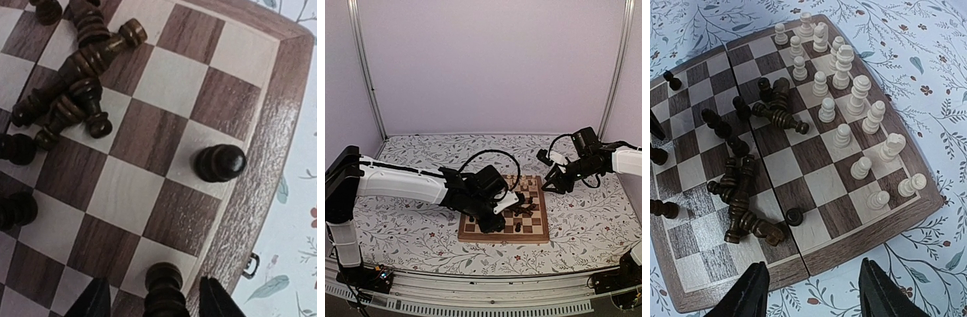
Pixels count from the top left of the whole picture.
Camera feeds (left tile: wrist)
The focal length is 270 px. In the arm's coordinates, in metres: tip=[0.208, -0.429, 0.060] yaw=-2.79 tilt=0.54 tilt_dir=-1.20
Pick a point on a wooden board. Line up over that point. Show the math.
Wooden board: at (260, 152)
Where the gripper would land: (154, 289)
Gap right in the picture ≈ 0.052 m
Gap up in the picture ≈ 0.055 m
Picture right, in the arm's axes = (cos(yaw), sin(yaw)) = (cos(-2.79), sin(-2.79)) = (-0.939, -0.344)
Picture up, in the arm's axes = (-sin(yaw), cos(yaw)) = (0.344, -0.939)
Move = gap right * picture right + gap up * picture up = 0.052 * (-0.939, -0.344) + 0.055 * (0.344, -0.939) = (-0.030, -0.070) m
New position = tip + move = (0.208, -0.429) + (-0.030, -0.070) = (0.178, -0.499) m
Distance to move = sqrt((-0.030)^2 + (-0.070)^2) = 0.076 m
Lined up already (within 0.02 m)? 0.076 >= 0.02, so no
